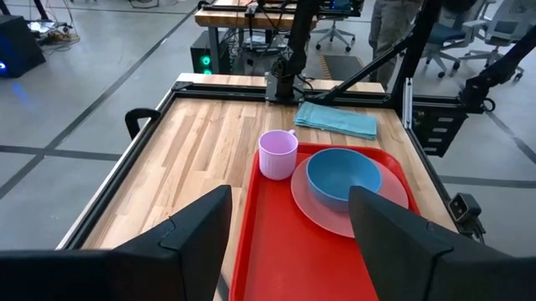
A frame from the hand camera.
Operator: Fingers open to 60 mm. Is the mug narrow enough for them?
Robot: nope
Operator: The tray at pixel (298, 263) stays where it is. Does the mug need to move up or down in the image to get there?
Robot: down
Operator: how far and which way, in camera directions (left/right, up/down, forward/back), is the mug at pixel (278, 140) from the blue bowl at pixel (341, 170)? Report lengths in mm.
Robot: left 146 mm, then up 69 mm, then forward 11 mm
